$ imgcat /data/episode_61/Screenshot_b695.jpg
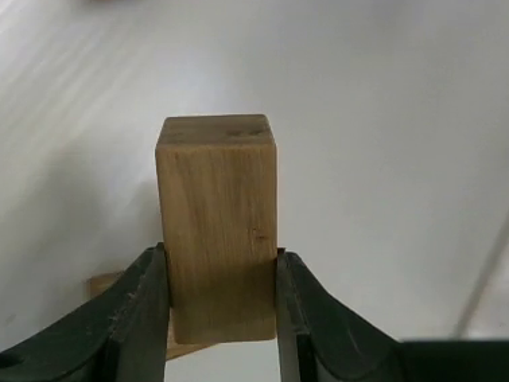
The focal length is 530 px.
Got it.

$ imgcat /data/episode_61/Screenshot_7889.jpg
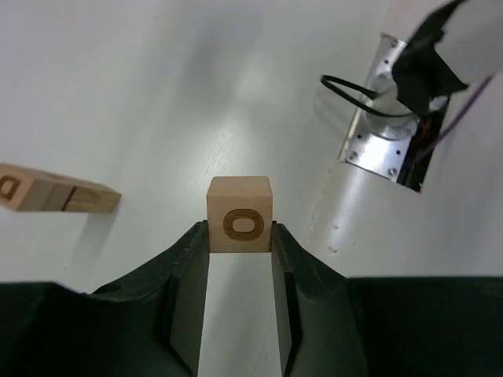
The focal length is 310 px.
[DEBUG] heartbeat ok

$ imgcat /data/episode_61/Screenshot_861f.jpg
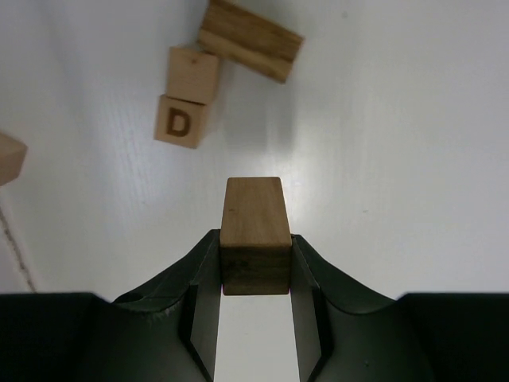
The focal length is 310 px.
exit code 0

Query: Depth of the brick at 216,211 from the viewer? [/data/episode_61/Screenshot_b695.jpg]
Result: 13.5 cm
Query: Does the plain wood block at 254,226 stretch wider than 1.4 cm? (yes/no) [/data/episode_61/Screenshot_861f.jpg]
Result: Yes
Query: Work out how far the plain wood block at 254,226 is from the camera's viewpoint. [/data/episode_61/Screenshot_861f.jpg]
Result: 13.4 cm
